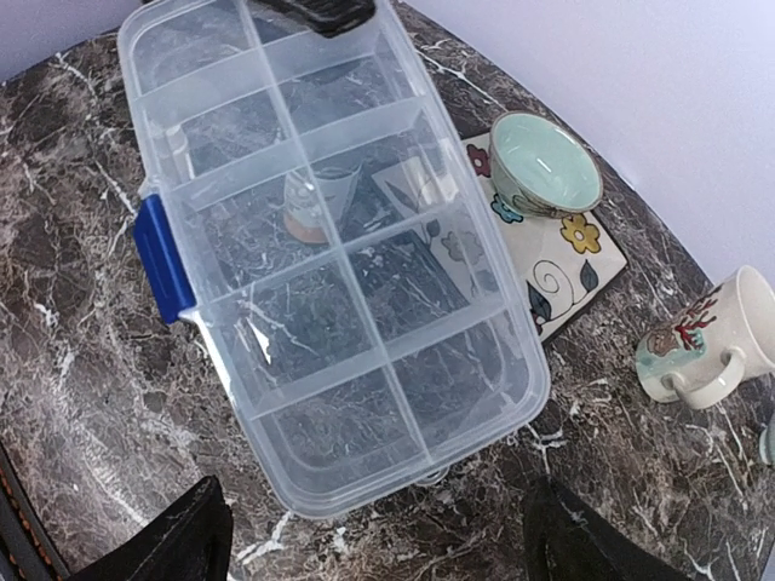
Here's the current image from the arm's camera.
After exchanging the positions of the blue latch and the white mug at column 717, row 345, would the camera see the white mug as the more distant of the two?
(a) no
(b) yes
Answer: a
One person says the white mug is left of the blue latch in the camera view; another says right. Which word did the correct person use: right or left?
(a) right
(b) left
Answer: a
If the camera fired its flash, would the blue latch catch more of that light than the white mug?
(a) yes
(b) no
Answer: a
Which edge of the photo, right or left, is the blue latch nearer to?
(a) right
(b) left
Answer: b
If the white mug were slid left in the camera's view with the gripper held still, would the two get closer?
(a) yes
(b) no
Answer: a
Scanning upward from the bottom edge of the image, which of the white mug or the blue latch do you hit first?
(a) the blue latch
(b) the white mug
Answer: b
